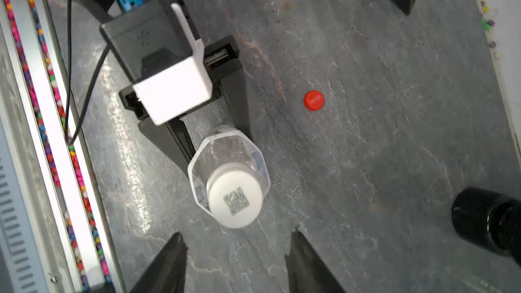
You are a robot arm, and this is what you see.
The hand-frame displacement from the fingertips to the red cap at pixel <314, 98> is 11.9 cm to the right, 3.0 cm down and 25.5 cm forward.
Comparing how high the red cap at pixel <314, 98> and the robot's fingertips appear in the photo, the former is higher.
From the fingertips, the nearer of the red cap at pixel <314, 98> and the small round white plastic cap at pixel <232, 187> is the small round white plastic cap.
